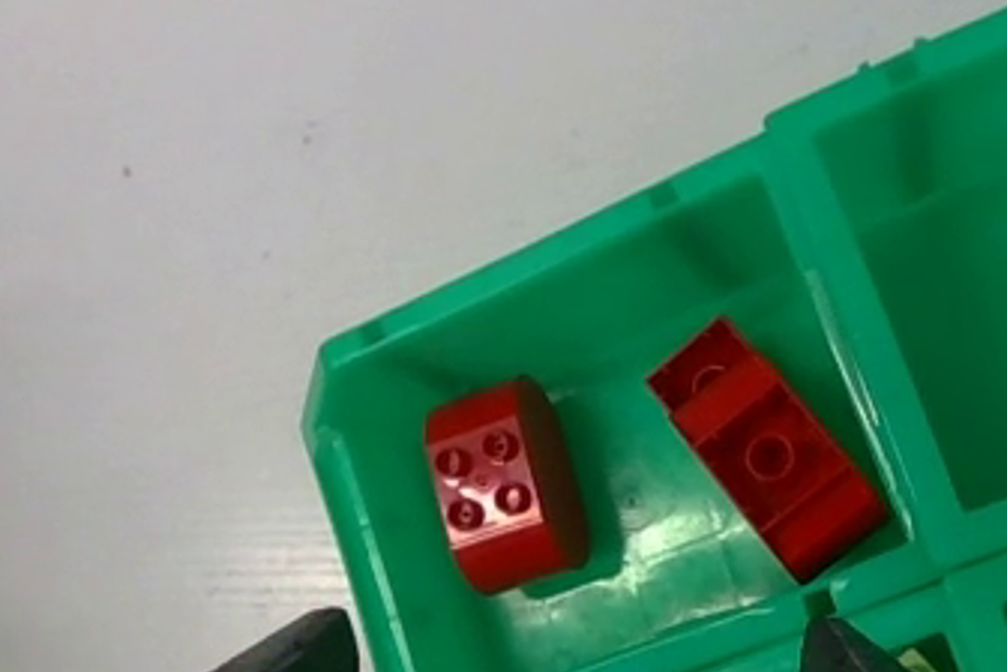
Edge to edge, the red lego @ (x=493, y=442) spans 4.3 cm.
